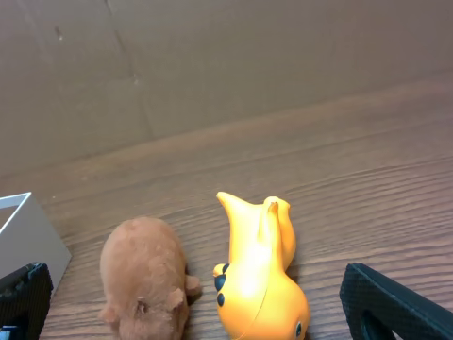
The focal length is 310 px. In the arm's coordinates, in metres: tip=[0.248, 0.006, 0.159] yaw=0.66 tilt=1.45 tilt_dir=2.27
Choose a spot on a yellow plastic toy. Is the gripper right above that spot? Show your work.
Yellow plastic toy: pixel (262, 302)
Spot straight below the gripper: below the image
Error right in the image ≈ 0.020 m
Error up in the image ≈ 0.065 m
Image right, in the arm's axes = (cos(yaw), sin(yaw)) = (cos(0.66), sin(0.66)) = (0.790, 0.613)
Image up, in the arm's axes = (-sin(yaw), cos(yaw)) = (-0.613, 0.790)
Move = error right · image right + error up · image up = 0.020 · (0.790, 0.613) + 0.065 · (-0.613, 0.790) = (-0.024, 0.064) m
New position = tip + move = (0.248, 0.006) + (-0.024, 0.064) = (0.224, 0.070) m
Distance to move = √((-0.024)² + 0.064²) = 0.068 m
Lined up (within 0.02 m)? 0.068 ≥ 0.02, so no
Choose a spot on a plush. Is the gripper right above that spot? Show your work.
Plush: pixel (147, 282)
Spot straight below the gripper: below the image
Error right in the image ≈ -0.061 m
Error up in the image ≈ 0.088 m
Image right, in the arm's axes = (cos(yaw), sin(yaw)) = (cos(0.66), sin(0.66)) = (0.790, 0.613)
Image up, in the arm's axes = (-sin(yaw), cos(yaw)) = (-0.613, 0.790)
Move = error right · image right + error up · image up = -0.061 · (0.790, 0.613) + 0.088 · (-0.613, 0.790) = (-0.102, 0.032) m
New position = tip + move = (0.248, 0.006) + (-0.102, 0.032) = (0.146, 0.038) m
Distance to move = √((-0.102)² + 0.032²) = 0.107 m
Lined up (within 0.02 m)? 0.107 ≥ 0.02, so no
